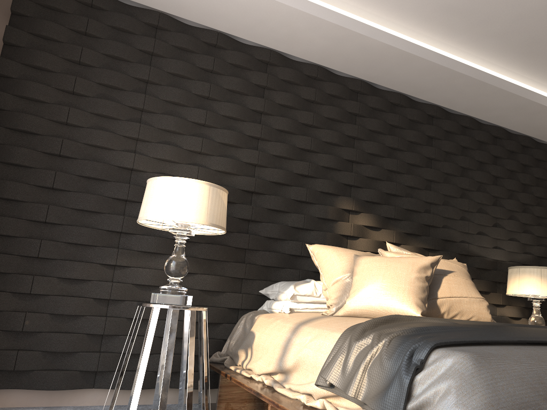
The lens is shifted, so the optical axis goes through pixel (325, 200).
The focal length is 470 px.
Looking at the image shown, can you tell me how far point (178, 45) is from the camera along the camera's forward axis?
3.18m

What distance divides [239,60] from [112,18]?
838mm

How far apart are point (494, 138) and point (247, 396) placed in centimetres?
329

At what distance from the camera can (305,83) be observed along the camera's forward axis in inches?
143

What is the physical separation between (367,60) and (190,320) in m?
2.29

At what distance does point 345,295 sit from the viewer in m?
2.65

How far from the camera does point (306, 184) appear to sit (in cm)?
351

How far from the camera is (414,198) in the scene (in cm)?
397

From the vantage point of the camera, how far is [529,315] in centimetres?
441

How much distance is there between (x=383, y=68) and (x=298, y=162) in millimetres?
1005

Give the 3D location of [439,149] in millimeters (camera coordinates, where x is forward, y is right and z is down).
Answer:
(4149, 1009, -447)

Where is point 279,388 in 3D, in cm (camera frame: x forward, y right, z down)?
(211, -21, 85)

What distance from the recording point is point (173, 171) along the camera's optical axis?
10.0 ft

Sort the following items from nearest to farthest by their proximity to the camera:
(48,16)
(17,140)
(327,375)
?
(327,375), (17,140), (48,16)

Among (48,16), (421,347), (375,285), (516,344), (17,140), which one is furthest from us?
(48,16)

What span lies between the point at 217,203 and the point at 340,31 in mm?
1550

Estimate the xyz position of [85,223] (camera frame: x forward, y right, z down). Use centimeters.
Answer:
(277, -141, 14)

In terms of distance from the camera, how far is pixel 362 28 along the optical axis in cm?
324

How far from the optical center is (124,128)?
2.94 meters

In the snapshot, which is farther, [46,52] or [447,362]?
[46,52]

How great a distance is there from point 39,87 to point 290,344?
2073 mm

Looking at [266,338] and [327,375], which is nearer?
[327,375]

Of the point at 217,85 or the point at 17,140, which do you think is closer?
the point at 17,140
